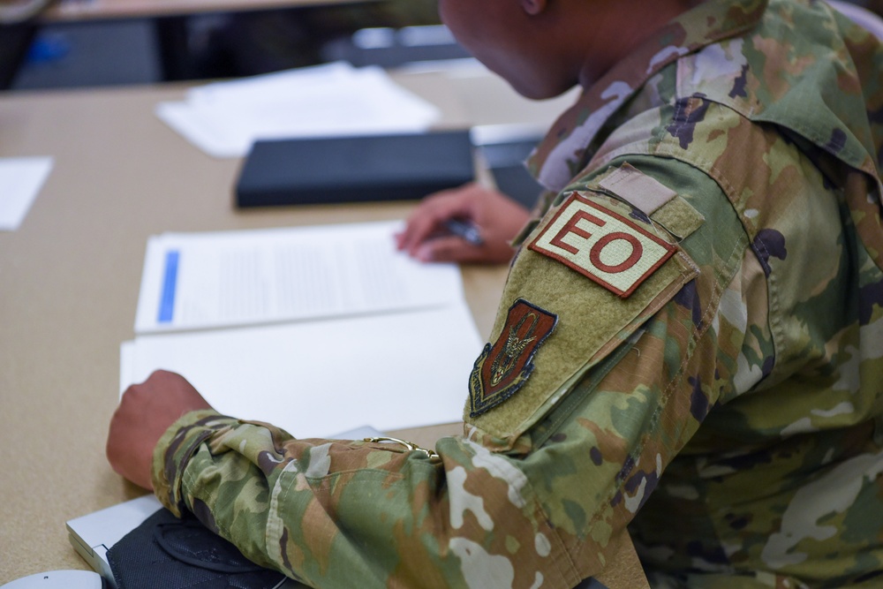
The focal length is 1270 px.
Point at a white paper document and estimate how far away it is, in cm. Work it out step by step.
Location: (325, 368)
Endpoints: (124, 368), (471, 368)
Size in the image = 471 − 124 = 347 px
True size ≈ 27.8 cm
Depth = focal length × true size ÷ size in the image = 1270 × 27.8 ÷ 347 = 101.7 cm
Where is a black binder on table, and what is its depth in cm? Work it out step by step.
Location: (354, 168)
Endpoints: (239, 178), (472, 159)
Size in the image = √((472 − 239)² + (178 − 159)²) = 234 px
True size ≈ 24.0 cm
Depth = focal length × true size ÷ size in the image = 1270 × 24.0 ÷ 234 = 130.3 cm
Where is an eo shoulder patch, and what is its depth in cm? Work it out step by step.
Location: (603, 245)
Endpoints: (547, 225), (660, 266)
Size in the image = √((660 − 547)² + (266 − 225)²) = 120 px
True size ≈ 7.5 cm
Depth = focal length × true size ÷ size in the image = 1270 × 7.5 ÷ 120 = 79.4 cm
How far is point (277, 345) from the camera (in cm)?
104.1
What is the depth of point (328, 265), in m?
1.163
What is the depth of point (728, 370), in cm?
81.9
